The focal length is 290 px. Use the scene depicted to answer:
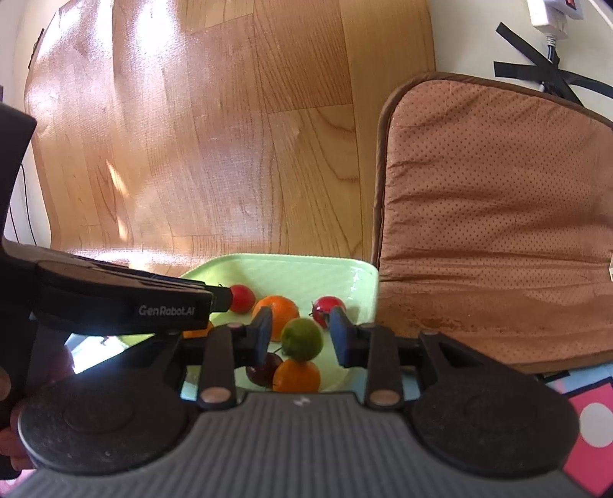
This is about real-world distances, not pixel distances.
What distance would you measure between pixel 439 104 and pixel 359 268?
178 mm

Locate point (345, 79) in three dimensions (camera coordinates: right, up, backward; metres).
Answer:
(0.045, 0.163, -0.245)

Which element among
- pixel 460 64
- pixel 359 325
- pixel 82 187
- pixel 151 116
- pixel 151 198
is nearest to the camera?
pixel 359 325

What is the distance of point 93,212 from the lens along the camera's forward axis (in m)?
0.422

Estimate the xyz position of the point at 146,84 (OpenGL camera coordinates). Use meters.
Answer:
(-0.203, 0.213, -0.293)

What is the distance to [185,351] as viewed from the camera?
0.266 ft

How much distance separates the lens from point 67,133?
1.190 ft

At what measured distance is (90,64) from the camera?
296 mm

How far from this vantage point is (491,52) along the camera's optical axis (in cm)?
20.3

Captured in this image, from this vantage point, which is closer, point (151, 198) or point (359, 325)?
point (359, 325)

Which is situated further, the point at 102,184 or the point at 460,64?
the point at 102,184

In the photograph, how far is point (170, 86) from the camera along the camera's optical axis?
284 millimetres

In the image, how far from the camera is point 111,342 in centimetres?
22.9

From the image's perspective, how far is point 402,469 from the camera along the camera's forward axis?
0.035 metres

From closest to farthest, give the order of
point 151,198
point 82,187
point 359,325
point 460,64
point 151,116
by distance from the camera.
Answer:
1. point 359,325
2. point 460,64
3. point 151,116
4. point 151,198
5. point 82,187

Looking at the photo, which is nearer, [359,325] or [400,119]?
[359,325]

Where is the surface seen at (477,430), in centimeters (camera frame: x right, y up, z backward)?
(3.5, -3.6, -3.9)

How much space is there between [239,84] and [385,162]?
0.175 m

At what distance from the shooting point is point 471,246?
0.271 meters

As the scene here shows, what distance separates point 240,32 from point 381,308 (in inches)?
12.50

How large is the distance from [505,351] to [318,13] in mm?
340

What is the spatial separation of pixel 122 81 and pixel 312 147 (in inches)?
11.68

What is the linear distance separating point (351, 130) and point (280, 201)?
4.53 inches
